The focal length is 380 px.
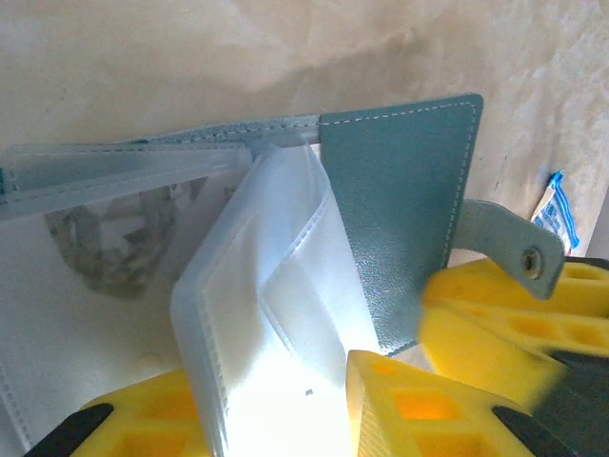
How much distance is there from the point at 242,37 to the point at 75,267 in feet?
0.213

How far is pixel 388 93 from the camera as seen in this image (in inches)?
5.13

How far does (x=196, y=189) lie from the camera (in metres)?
0.093

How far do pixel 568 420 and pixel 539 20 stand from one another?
19.2cm

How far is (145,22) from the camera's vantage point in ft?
0.246

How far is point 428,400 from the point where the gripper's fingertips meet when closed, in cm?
3.3

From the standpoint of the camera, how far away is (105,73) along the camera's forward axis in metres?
0.073

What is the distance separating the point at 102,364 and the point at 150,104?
0.063 metres

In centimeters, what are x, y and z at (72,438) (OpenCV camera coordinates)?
(-3.3, 3.1, 5.5)

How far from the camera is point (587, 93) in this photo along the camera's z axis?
0.905ft

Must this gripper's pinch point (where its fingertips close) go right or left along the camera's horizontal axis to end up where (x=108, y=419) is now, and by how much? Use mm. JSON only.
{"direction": "left", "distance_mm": 31}

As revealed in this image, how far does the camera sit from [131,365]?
3.76 inches

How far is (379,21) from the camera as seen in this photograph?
0.384 ft

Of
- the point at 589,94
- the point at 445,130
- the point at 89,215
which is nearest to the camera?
the point at 89,215

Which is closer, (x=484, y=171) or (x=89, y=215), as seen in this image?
(x=89, y=215)

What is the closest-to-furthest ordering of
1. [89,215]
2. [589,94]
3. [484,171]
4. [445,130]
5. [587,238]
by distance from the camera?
1. [89,215]
2. [445,130]
3. [484,171]
4. [589,94]
5. [587,238]

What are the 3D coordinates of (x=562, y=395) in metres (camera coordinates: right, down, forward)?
(0.063, 0.039, 0.088)

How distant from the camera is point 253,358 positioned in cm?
8.5

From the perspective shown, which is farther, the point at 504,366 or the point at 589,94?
the point at 589,94

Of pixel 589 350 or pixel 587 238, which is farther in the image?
pixel 587 238

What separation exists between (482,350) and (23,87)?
0.121 metres

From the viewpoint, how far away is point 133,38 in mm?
75

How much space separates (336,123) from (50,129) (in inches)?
2.80

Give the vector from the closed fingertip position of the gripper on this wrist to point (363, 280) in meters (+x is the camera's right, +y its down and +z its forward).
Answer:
(0.022, -0.017, 0.039)

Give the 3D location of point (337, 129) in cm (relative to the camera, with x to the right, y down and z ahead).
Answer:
(1.1, -3.0, 11.0)

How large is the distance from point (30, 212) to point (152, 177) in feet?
0.081

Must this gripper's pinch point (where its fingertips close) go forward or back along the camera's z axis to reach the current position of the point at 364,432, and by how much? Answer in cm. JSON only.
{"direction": "back", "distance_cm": 2.1}
